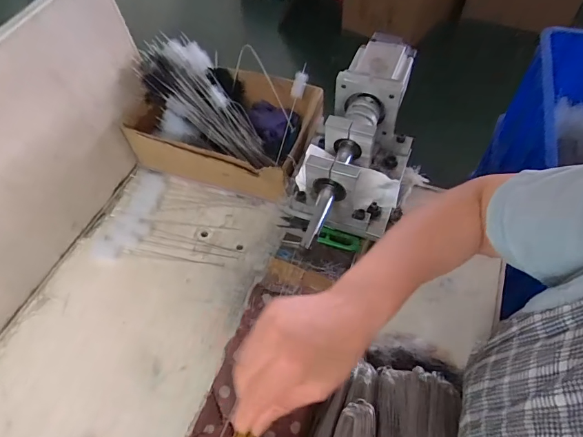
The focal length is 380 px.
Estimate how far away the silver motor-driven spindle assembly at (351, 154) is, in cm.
50.9
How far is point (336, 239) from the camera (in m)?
0.511
